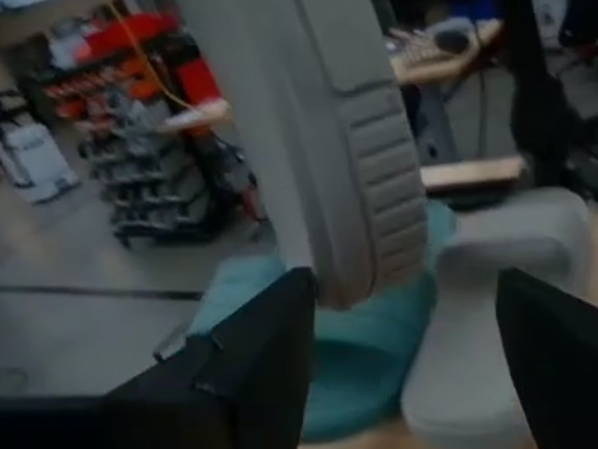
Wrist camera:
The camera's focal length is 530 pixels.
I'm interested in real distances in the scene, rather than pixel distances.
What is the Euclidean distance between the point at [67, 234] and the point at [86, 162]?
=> approx. 135 centimetres
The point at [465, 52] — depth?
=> approx. 229 centimetres
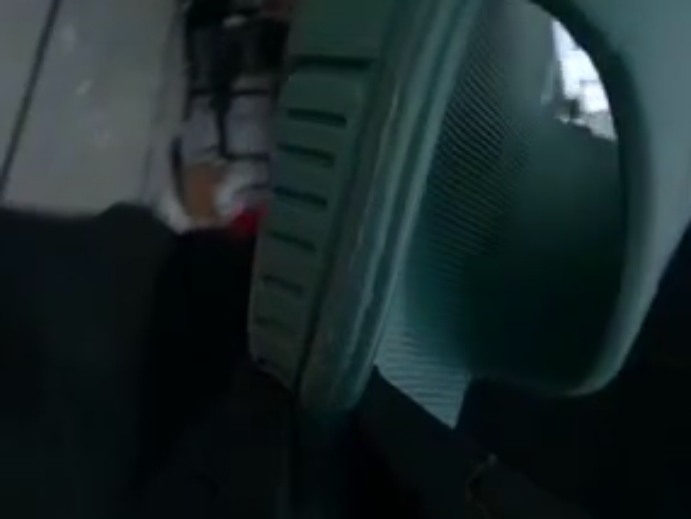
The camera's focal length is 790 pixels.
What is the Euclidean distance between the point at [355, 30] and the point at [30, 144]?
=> approx. 279 centimetres
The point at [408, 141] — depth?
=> approx. 9 centimetres
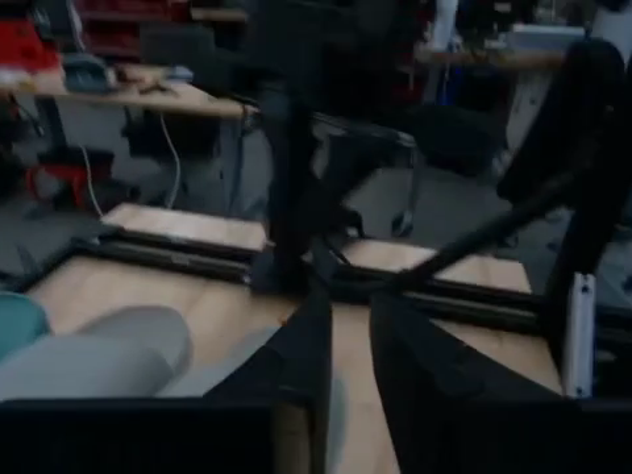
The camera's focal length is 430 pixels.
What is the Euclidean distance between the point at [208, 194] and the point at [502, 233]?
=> approx. 261 centimetres
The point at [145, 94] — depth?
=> approx. 226 centimetres
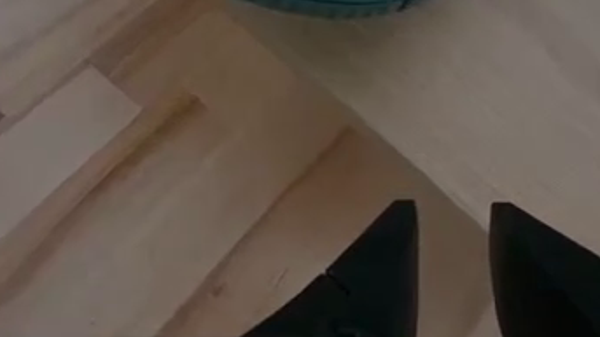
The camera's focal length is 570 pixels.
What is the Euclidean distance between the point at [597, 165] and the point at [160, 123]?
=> approx. 24 centimetres
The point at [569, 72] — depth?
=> approx. 22 centimetres
